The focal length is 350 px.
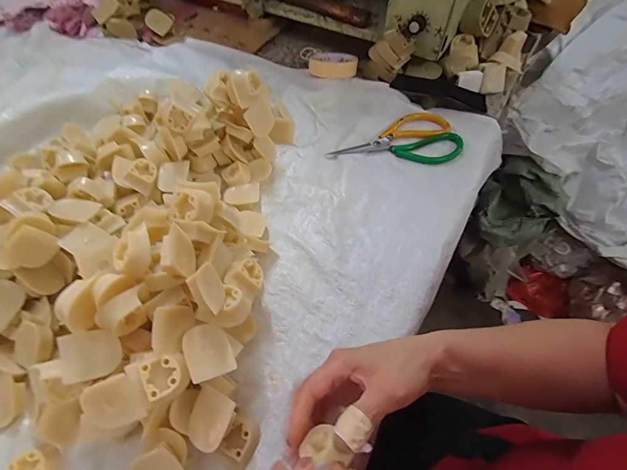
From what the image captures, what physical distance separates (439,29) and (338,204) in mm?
338

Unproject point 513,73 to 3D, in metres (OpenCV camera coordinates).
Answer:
(0.338, -0.276, 0.634)

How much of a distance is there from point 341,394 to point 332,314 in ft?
0.33

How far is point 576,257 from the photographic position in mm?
1082

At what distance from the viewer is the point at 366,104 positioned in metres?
0.59

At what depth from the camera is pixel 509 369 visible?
1.015ft

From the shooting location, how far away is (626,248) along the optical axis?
0.99 meters

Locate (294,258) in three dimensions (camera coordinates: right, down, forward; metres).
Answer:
(-0.025, 0.029, 0.437)

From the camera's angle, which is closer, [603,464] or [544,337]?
[603,464]

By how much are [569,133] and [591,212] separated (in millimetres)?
216

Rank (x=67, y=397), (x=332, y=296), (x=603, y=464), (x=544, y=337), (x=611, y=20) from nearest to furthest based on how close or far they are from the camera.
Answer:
(x=603, y=464) → (x=67, y=397) → (x=544, y=337) → (x=332, y=296) → (x=611, y=20)

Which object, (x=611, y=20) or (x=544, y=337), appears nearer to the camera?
(x=544, y=337)

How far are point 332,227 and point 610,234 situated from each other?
93.1 centimetres

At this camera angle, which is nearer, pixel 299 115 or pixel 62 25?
pixel 299 115

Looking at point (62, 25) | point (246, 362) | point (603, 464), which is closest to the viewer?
point (603, 464)

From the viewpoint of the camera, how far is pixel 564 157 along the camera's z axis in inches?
36.46

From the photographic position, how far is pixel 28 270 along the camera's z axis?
0.35m

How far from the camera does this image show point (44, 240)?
1.121 feet

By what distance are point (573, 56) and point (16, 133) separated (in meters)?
1.22

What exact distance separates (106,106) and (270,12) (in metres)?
0.37

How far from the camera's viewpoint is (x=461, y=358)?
306 mm

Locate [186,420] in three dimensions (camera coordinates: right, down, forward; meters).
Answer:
(-0.113, 0.165, 0.306)

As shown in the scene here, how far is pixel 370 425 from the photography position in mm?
250
